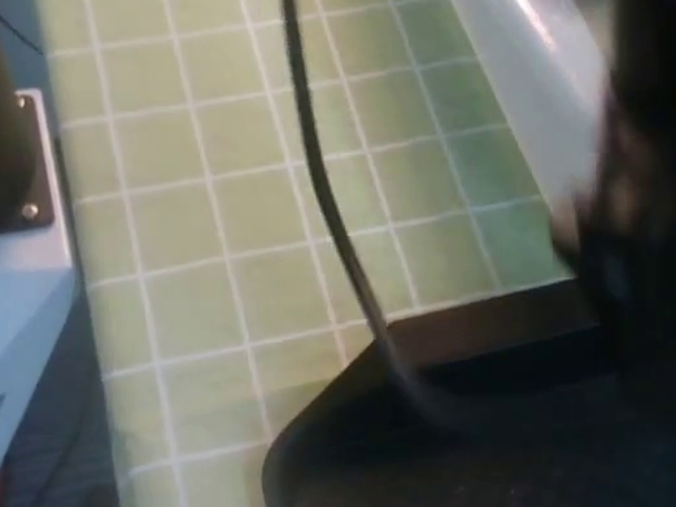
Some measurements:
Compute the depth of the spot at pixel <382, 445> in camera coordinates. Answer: Approximately 465 mm.
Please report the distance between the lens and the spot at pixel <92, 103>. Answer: Roughly 559 mm from the viewpoint.
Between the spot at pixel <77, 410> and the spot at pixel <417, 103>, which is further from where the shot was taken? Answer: The farther one is the spot at pixel <77, 410>.
